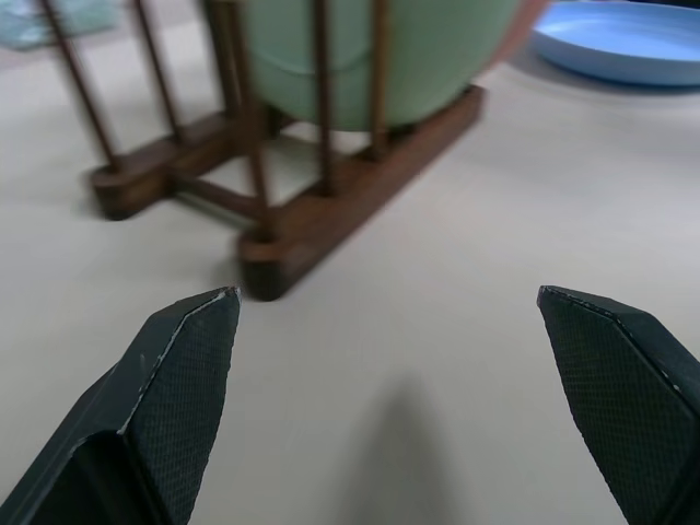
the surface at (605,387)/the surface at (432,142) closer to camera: surface at (605,387)
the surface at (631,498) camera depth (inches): 2.7
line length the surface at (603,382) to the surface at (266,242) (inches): 4.5
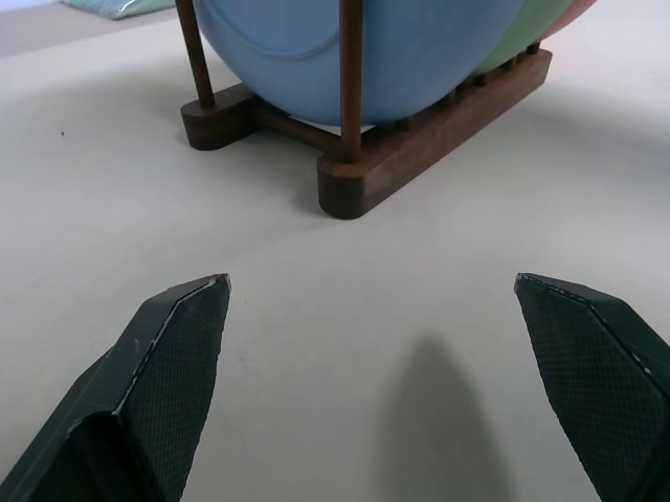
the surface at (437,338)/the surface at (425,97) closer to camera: surface at (437,338)
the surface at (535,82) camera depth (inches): 10.2
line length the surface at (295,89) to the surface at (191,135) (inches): 3.0
